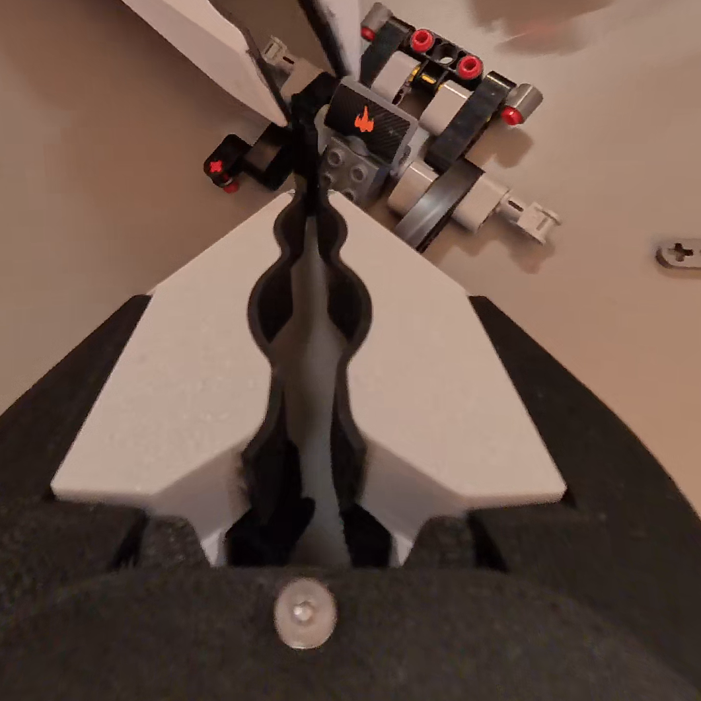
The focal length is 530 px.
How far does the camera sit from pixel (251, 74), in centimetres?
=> 11.9 cm.
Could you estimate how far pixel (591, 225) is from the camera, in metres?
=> 0.147 m.
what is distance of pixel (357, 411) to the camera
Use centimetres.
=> 7.7 cm.
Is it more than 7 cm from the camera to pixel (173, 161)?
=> Yes.
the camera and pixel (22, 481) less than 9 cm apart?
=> Yes.
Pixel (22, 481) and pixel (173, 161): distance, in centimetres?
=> 12.7 cm.
